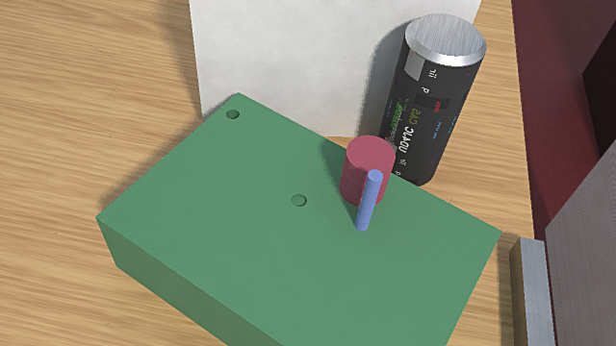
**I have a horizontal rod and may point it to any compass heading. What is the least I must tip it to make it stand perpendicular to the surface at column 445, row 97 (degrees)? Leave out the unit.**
0

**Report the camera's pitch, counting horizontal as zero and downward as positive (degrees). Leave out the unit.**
51

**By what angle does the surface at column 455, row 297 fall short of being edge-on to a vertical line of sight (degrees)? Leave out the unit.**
90

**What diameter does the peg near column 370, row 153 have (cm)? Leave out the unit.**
3

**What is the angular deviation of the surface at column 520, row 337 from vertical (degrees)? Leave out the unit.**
0

